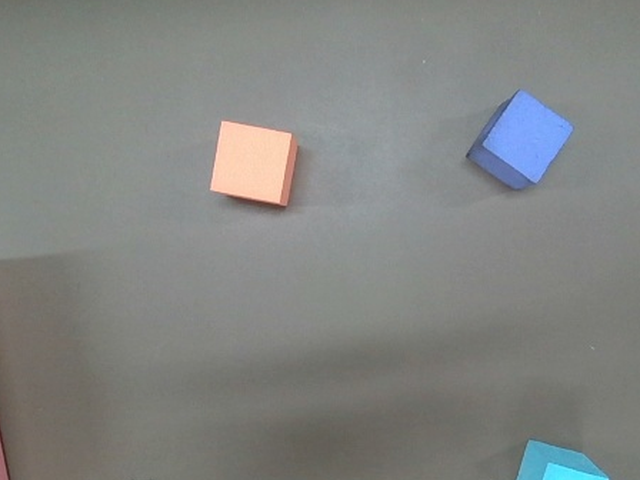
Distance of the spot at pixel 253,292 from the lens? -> 54 centimeters.
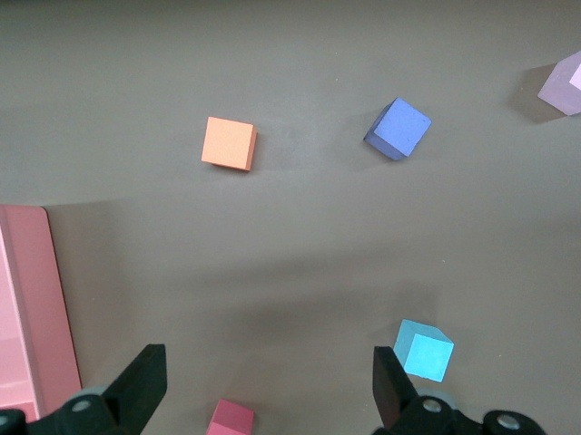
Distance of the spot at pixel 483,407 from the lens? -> 57 centimeters.
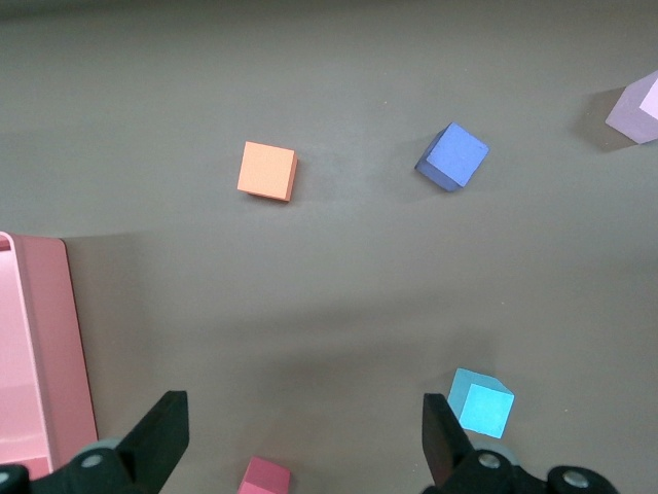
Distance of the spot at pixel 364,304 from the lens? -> 56 centimeters.
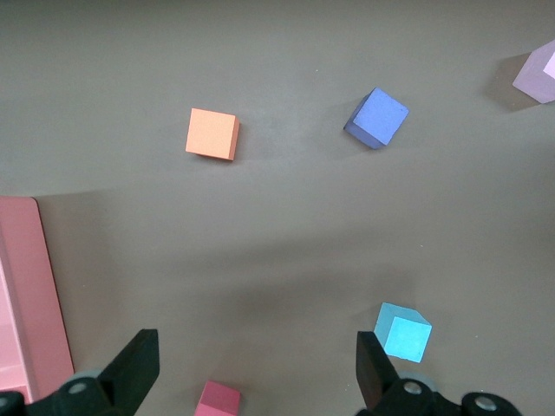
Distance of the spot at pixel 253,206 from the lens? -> 53 centimeters.
